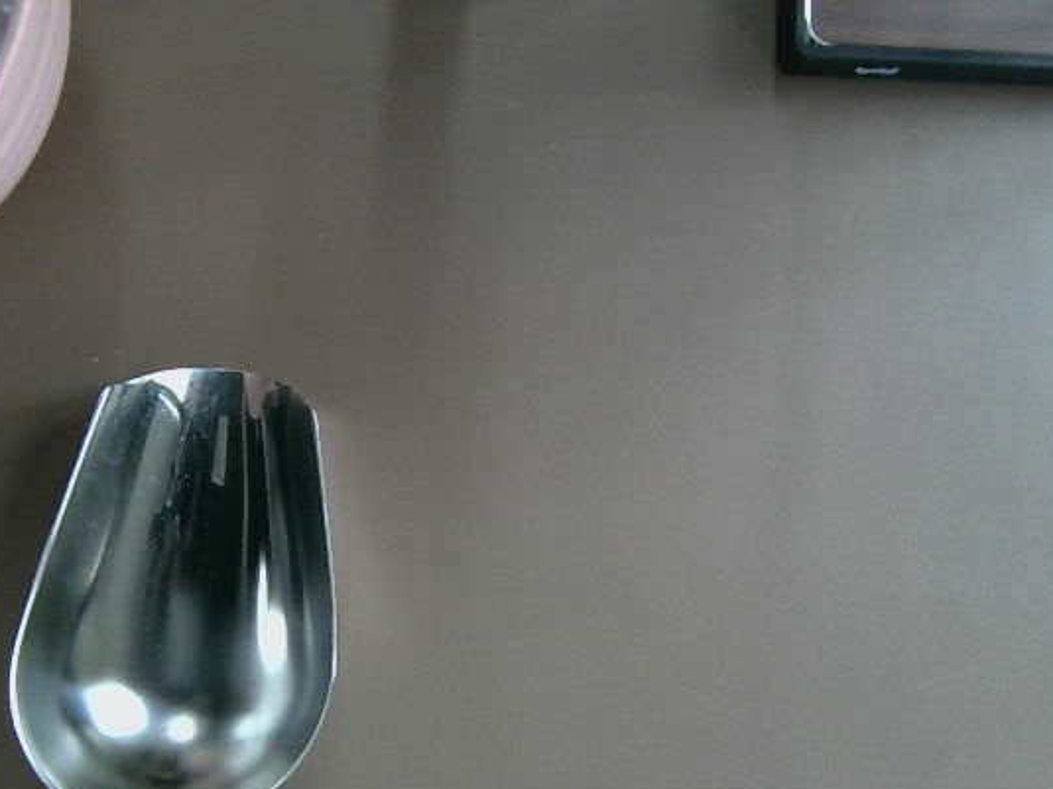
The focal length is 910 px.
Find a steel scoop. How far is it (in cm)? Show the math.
Location: (172, 628)
Edge pixels: (24, 609), (327, 700)
Apparent size = √((327 - 24)² + (700 - 609)²) = 316 px
Real size ≈ 9.8 cm
Distance from the camera = focal length × real size / apparent size = 910 × 9.8 / 316 = 28.2 cm
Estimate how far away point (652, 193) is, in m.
0.330
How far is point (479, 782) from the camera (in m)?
0.328
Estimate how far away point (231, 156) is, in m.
0.317
